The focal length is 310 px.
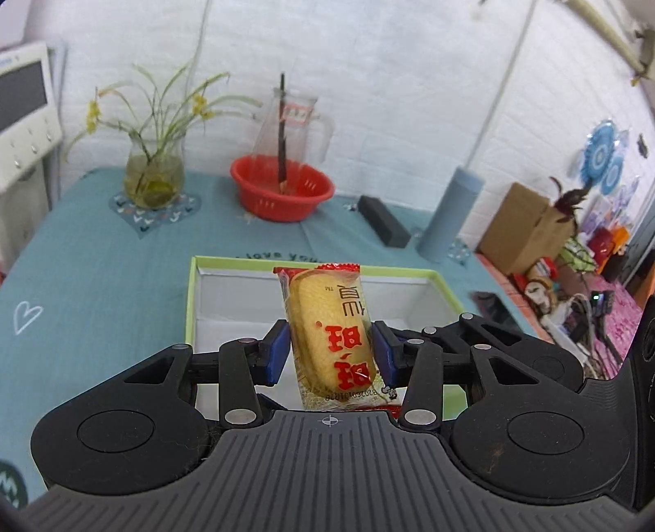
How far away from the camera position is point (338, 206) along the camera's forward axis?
63.7 centimetres

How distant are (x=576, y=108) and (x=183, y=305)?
1.155 metres

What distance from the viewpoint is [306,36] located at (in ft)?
1.476

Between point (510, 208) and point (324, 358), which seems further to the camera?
point (510, 208)

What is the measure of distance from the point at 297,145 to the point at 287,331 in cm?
44.1

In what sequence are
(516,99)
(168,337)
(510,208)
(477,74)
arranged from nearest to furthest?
1. (168,337)
2. (477,74)
3. (516,99)
4. (510,208)

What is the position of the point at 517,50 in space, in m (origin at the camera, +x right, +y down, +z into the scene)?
(0.455, -0.513, 0.525)

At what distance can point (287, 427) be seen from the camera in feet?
0.188

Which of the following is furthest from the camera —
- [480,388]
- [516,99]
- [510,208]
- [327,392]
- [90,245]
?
[510,208]

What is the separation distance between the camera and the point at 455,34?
19.37 inches

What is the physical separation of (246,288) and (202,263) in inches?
2.08

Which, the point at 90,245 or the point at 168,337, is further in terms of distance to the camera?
the point at 90,245

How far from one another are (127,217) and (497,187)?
2.984 feet

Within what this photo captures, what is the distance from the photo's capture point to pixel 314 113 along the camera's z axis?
47.6cm

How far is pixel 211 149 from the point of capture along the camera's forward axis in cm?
54.3

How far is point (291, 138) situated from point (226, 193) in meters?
0.158

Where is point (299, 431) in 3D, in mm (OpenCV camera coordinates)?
(-7, 37, 56)

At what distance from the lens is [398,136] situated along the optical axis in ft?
2.066

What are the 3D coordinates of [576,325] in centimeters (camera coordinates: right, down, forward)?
(65.5, 18.7, 61.7)

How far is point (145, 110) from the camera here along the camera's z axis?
0.444 m

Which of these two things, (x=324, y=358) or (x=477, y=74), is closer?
(x=324, y=358)

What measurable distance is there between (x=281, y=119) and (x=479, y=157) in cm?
53.0

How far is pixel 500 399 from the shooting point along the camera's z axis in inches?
2.41
